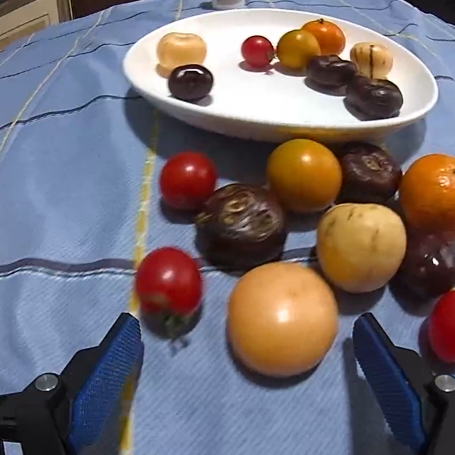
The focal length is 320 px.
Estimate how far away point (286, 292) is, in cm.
11.0
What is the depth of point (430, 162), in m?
0.140
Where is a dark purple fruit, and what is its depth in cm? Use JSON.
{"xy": [190, 83], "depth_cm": 19.7}
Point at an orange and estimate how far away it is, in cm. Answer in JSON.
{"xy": [439, 191], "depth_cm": 13.2}
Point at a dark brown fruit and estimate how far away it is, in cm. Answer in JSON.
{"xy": [242, 231], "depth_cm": 13.7}
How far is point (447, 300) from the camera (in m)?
0.112
